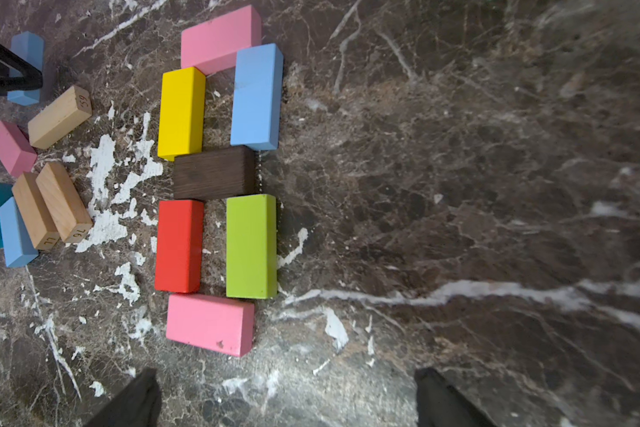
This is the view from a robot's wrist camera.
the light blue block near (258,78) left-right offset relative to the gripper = left 1.9 cm
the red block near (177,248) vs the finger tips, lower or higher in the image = higher
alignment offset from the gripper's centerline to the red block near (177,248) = left 7.8 cm, then down 2.1 cm
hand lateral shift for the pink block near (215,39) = left 5.2 cm
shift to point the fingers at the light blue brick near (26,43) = left 25.1 cm, then up 10.4 cm
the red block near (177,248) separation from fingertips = 13.8 cm
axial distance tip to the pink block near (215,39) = 17.4 cm
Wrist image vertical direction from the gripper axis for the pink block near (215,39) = up
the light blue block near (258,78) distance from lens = 18.8 cm
